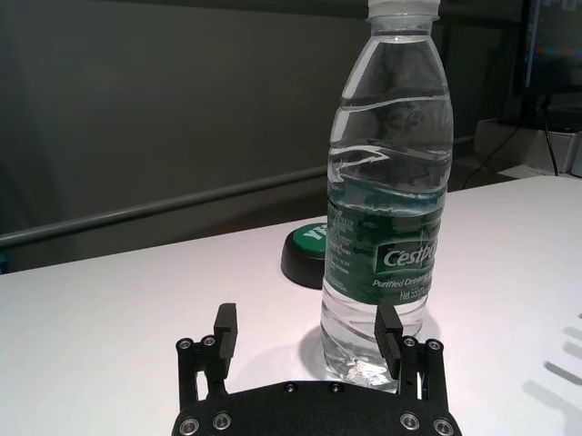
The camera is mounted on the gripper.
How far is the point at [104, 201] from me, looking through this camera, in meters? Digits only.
0.768
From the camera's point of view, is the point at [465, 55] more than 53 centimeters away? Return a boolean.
true
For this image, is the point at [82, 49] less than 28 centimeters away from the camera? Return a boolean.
false
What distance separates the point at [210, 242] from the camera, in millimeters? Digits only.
423
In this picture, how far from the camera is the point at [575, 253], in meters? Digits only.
0.381
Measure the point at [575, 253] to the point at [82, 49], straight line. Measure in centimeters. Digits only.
82.2
